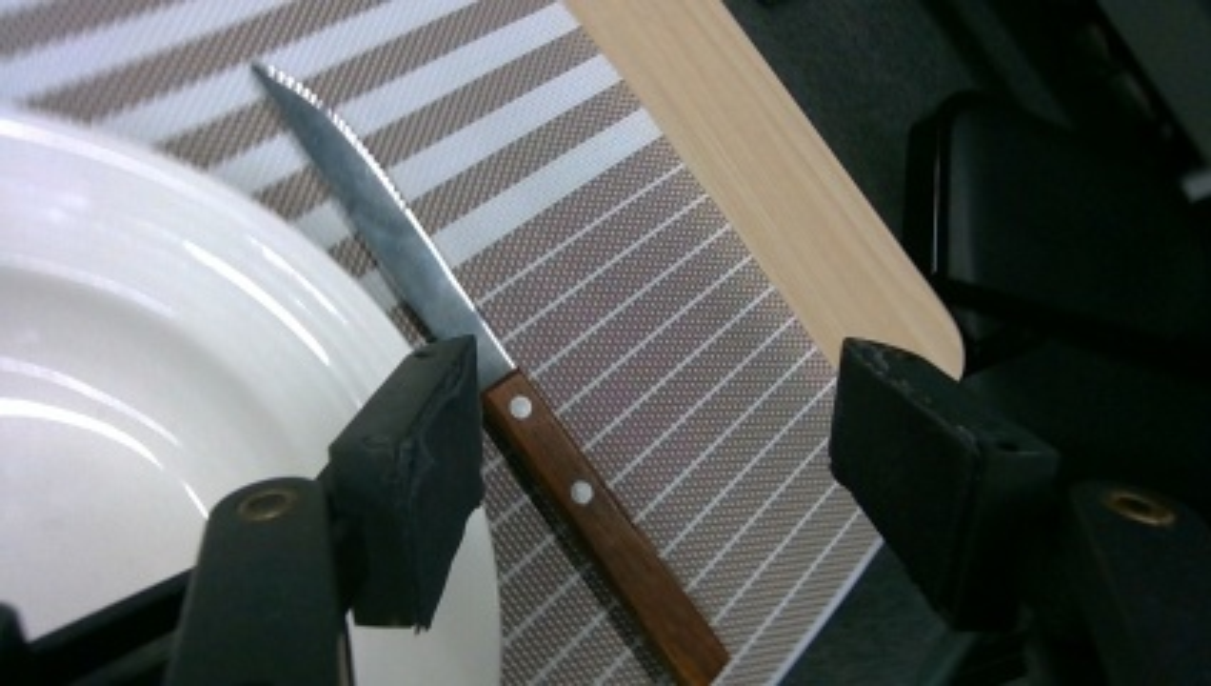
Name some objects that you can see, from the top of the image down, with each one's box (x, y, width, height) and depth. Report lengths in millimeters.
1. striped placemat: [0, 0, 874, 683], 191 mm
2. knife with wooden handle: [254, 66, 474, 617], 162 mm
3. black chair: [903, 94, 308, 423], 609 mm
4. white plate: [0, 109, 500, 574], 129 mm

